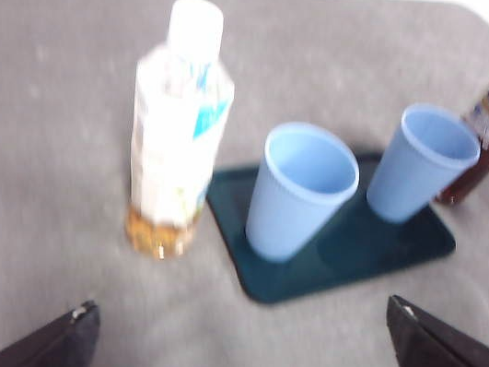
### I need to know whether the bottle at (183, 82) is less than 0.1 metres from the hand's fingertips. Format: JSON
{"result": false}

